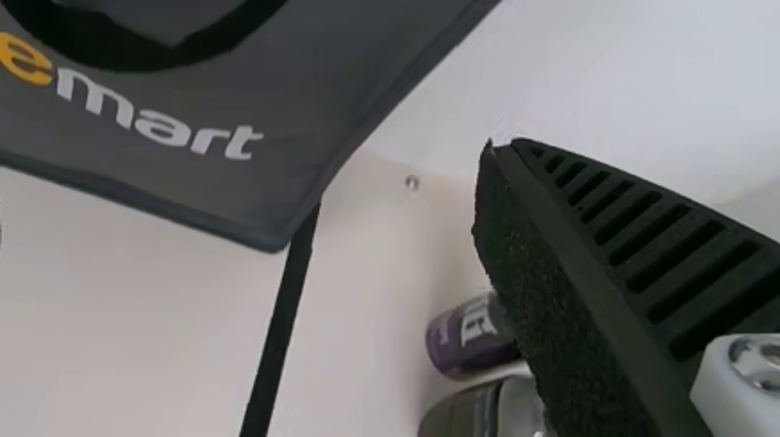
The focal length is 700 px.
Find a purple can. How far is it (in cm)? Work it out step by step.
Pixel: (470, 339)
Opposite edges: (457, 309), (481, 370)
Span in the image = √((481 - 457)² + (370 - 309)²) = 66 px
True span ≈ 4.7 cm
Depth = focal length · true span / span in the image = 700 · 4.7 / 66 = 49.8 cm
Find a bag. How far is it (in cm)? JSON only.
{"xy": [168, 6], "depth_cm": 29.2}
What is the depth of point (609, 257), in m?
0.084
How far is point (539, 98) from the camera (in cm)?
53.8
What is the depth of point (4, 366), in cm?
47.6
